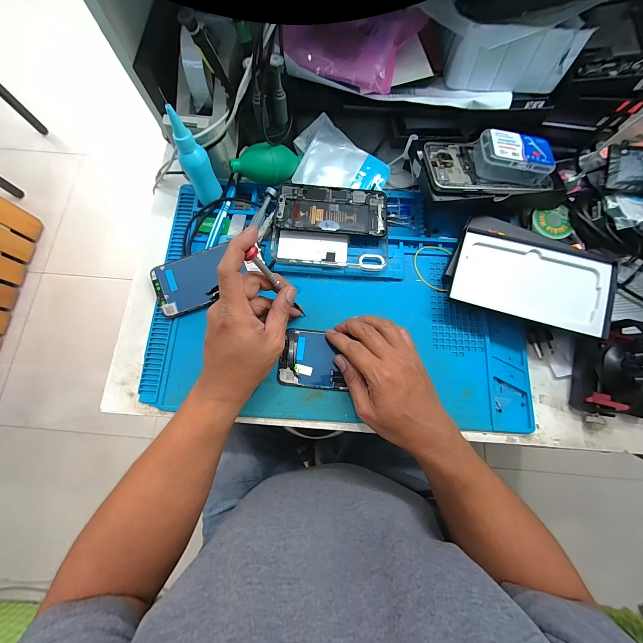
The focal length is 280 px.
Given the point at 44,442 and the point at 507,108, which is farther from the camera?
the point at 44,442

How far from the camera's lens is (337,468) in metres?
0.385

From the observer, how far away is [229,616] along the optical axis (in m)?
0.193

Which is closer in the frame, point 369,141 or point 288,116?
point 288,116

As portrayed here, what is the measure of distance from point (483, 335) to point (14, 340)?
64.32 inches

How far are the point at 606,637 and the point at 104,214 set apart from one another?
71.84 inches

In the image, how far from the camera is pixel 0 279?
108.2 centimetres

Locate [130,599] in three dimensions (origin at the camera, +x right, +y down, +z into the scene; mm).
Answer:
(-174, 254, 253)

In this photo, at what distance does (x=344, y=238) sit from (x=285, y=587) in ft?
1.194

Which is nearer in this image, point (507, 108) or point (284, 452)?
point (507, 108)

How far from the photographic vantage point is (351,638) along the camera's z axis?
0.603 ft

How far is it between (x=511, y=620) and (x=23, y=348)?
1.633m

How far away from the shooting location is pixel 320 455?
2.700 ft

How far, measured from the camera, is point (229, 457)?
0.476 metres

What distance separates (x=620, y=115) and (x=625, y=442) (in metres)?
0.389

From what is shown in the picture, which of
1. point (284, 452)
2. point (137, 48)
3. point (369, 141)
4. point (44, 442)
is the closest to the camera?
point (137, 48)

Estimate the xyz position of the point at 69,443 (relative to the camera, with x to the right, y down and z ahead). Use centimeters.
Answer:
(-101.0, 48.9, 111.5)

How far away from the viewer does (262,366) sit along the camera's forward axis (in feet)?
0.925

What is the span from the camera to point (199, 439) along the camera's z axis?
0.900ft

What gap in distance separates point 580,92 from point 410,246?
0.860 feet

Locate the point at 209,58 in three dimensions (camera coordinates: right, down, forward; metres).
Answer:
(-0.125, -0.294, 0.311)

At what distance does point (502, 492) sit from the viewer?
0.990 ft

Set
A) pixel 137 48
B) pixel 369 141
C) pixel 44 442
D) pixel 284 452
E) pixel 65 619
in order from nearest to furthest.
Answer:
pixel 65 619, pixel 137 48, pixel 369 141, pixel 284 452, pixel 44 442
